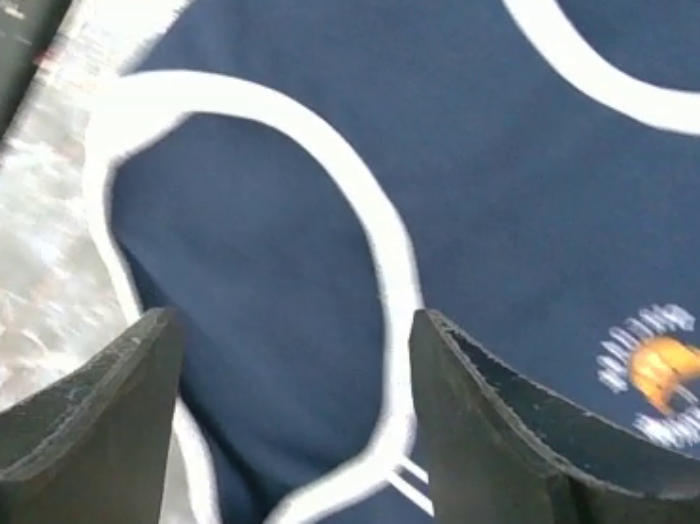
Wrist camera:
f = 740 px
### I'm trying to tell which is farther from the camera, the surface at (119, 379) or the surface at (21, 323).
the surface at (21, 323)

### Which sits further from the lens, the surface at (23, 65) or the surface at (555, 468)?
I'd go with the surface at (23, 65).

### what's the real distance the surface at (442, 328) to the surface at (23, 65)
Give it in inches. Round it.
About 5 inches, straight-line.

